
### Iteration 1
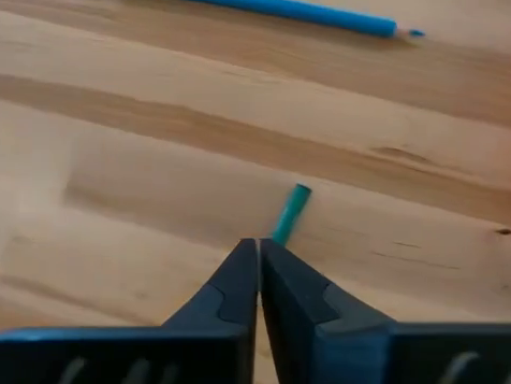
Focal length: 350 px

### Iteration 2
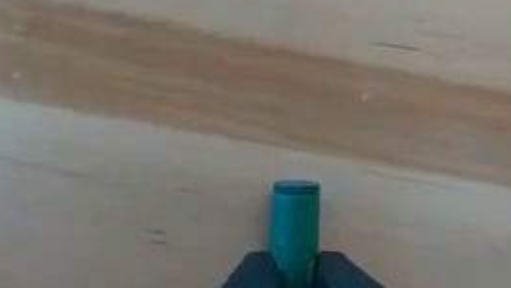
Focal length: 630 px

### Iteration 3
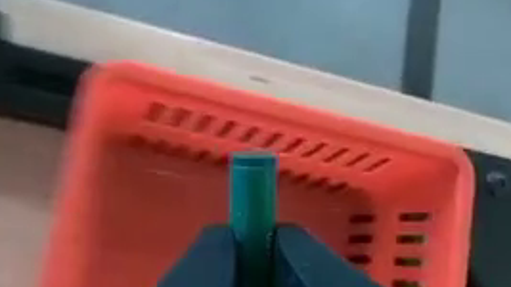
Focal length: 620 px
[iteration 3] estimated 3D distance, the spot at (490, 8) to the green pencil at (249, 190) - 135.5 centimeters.
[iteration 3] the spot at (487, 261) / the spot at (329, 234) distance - 5.5 centimeters.
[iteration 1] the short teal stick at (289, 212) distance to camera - 16.9 centimeters.
